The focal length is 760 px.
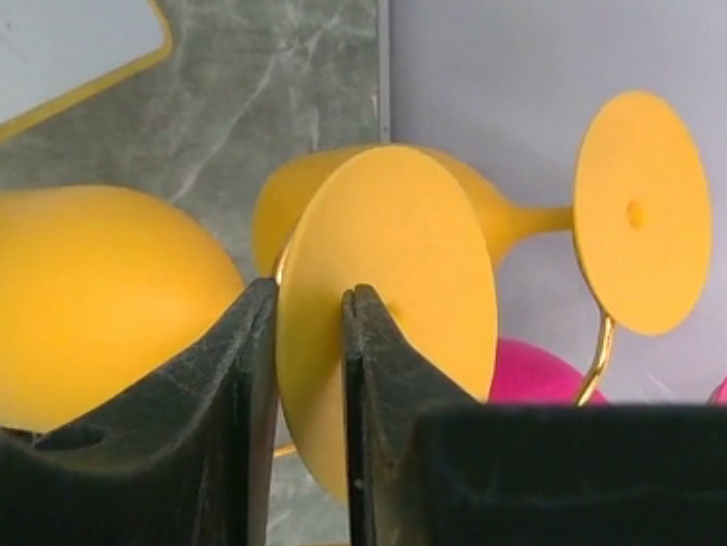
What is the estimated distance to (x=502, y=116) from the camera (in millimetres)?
538

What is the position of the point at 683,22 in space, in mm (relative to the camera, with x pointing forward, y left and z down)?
(434, -187, -146)

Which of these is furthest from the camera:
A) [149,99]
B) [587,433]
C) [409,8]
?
[409,8]

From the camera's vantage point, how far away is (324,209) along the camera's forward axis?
0.152 m

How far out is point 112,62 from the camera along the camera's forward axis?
1.222ft

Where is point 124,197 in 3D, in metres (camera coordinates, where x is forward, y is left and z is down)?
(0.223, 0.071, -0.022)

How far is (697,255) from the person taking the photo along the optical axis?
25.1 centimetres

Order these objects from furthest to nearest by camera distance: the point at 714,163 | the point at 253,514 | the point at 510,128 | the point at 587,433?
1. the point at 510,128
2. the point at 714,163
3. the point at 253,514
4. the point at 587,433

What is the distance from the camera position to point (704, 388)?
0.432m

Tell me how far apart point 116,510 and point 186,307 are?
0.153 metres

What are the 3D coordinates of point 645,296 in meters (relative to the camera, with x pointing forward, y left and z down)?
(0.232, -0.085, 0.007)

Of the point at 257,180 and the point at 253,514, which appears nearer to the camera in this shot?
the point at 253,514

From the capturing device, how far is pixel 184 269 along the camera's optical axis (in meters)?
0.202

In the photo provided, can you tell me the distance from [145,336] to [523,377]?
18.8cm

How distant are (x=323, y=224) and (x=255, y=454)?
0.062 metres

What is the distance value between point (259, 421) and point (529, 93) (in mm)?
460

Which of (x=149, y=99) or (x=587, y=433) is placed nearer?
(x=587, y=433)

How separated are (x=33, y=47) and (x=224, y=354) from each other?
277 mm

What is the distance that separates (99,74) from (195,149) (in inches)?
4.59

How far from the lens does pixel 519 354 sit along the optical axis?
34.9 cm

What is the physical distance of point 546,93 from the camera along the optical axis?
1.670 ft

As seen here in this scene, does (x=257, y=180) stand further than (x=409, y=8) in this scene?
No

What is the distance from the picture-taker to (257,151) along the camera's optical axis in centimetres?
50.1
